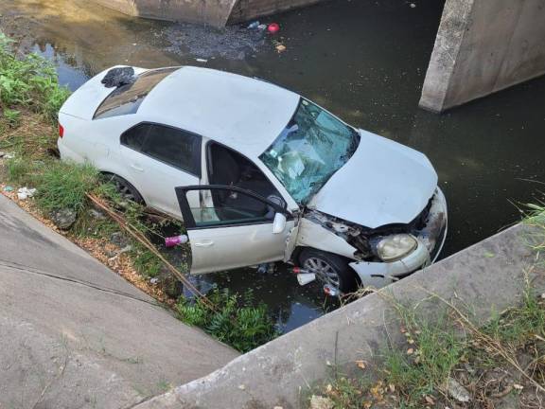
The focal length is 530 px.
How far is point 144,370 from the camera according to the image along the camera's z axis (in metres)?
3.29

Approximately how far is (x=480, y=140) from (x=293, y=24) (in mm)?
4912

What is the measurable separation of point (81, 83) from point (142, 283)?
15.7 ft

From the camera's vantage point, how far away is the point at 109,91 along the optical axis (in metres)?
6.13

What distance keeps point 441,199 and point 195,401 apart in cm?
364

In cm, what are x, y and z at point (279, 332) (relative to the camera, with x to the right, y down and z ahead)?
(7, 123, 512)

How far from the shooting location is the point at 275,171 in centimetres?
507

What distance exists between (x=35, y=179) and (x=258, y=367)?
4.09 meters

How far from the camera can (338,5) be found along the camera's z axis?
1202cm

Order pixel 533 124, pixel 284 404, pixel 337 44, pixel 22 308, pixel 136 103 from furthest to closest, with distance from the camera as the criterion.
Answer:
pixel 337 44 > pixel 533 124 > pixel 136 103 > pixel 22 308 > pixel 284 404

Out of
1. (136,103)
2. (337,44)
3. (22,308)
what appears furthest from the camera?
(337,44)

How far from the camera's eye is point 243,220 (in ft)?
16.4

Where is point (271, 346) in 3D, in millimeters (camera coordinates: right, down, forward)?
(-10, 838, 3146)

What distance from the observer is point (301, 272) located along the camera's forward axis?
543 cm

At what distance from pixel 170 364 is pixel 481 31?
6.81m

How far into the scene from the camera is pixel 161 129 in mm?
5380

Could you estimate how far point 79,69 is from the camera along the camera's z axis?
9.15 metres

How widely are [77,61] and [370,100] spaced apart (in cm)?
520

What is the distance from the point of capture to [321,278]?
17.7 ft

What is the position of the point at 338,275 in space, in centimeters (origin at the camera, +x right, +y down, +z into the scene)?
(63, 68, 519)

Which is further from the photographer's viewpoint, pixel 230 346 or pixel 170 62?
pixel 170 62

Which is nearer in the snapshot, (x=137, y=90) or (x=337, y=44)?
(x=137, y=90)

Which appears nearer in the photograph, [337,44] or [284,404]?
[284,404]
